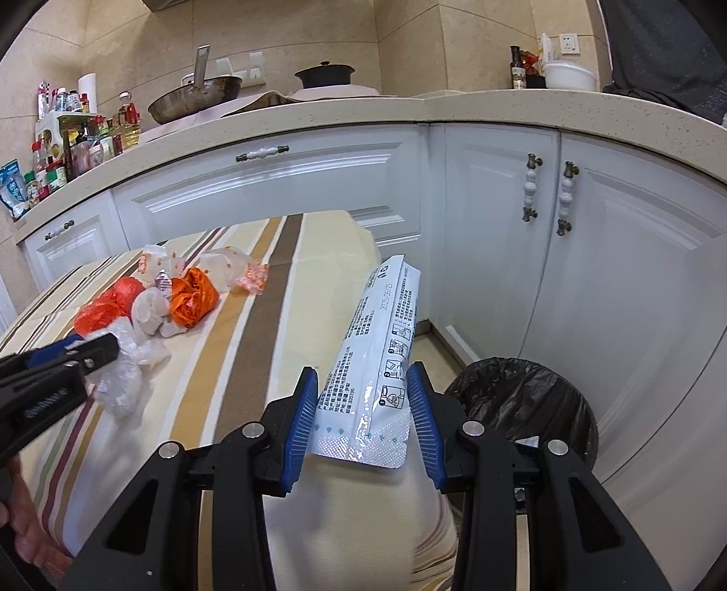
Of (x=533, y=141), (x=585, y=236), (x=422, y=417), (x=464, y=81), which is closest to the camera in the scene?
(x=422, y=417)

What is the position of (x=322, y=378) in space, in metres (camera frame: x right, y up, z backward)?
(-0.024, -0.049, -0.166)

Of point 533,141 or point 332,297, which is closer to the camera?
point 332,297

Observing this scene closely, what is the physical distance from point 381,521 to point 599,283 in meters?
0.442

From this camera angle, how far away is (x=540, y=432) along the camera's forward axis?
39.9 centimetres

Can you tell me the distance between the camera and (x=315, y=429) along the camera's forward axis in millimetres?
113

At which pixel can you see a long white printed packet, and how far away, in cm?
[382, 354], 13.6 cm

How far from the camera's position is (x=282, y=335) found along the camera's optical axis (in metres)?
0.204

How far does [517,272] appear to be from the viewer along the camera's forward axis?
1.695 ft

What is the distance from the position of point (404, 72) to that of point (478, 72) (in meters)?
0.305

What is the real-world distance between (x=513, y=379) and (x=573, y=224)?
0.278 meters

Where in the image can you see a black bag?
(524, 401)

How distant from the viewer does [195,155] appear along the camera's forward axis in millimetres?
509

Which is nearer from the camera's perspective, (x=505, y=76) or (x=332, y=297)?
(x=332, y=297)

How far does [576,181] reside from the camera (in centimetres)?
32.8

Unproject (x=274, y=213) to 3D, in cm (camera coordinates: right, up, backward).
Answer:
(-20.9, 19.5, -64.6)

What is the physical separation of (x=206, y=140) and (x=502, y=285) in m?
0.707

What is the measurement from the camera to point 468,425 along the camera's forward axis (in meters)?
0.077

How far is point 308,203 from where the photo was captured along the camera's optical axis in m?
0.664
